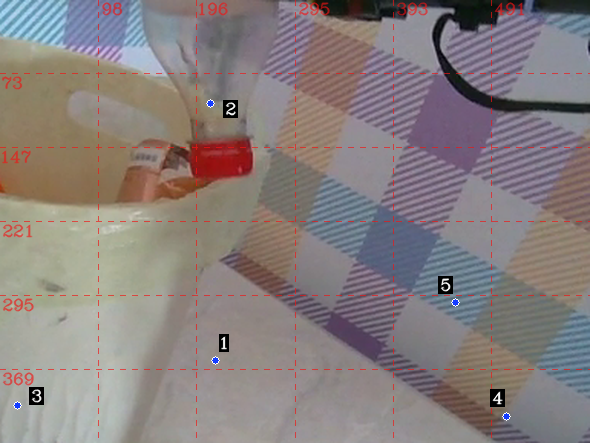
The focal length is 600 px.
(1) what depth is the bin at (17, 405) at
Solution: 12.5 inches
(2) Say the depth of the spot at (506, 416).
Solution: 30.0 inches
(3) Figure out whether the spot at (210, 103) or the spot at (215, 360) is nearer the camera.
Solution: the spot at (210, 103)
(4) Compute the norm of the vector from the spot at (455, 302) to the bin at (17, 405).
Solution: 22.7 inches
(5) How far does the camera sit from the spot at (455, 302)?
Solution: 30.3 inches
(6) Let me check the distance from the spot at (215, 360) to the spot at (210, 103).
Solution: 17.7 inches
